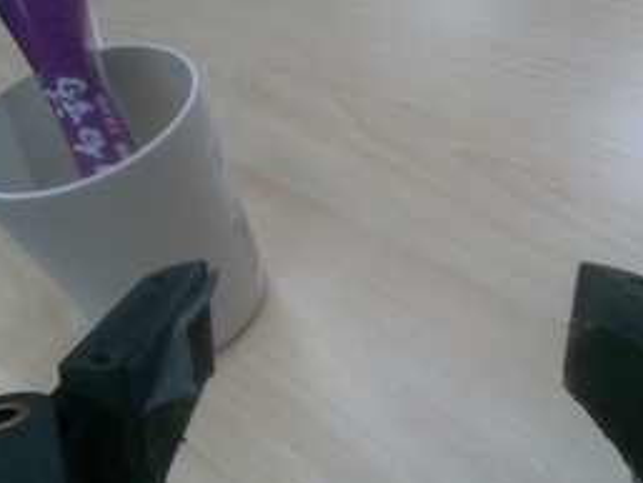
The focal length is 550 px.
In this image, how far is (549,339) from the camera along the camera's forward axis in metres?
0.196

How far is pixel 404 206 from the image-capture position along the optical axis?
0.253 meters

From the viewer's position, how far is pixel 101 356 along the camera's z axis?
7.0 cm

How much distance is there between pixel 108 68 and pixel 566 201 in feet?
0.635

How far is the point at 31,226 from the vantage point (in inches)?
5.95

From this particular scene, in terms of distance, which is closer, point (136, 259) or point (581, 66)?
point (136, 259)

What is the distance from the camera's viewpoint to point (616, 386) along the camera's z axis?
0.265 ft

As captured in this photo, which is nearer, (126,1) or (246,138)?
(246,138)

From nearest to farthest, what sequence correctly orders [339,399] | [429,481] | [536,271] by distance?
[429,481] < [339,399] < [536,271]

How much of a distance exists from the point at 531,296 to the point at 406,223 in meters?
0.064

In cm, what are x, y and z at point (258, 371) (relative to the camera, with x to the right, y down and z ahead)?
(-2.4, 5.0, 20.8)

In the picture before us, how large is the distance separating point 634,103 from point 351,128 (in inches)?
5.77

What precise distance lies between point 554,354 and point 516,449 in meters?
0.039

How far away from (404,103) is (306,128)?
0.186ft

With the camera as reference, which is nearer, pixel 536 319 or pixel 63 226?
pixel 63 226

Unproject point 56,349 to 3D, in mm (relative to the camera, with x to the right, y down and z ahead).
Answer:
(-113, 46, 233)

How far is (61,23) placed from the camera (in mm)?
158

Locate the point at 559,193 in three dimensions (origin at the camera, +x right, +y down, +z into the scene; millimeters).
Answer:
(107, -21, 242)

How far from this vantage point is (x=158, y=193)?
156mm

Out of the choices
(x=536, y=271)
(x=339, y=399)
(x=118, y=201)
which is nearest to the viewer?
(x=118, y=201)

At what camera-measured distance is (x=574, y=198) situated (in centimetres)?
23.9

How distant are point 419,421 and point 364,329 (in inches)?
1.70

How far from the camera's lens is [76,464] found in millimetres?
66
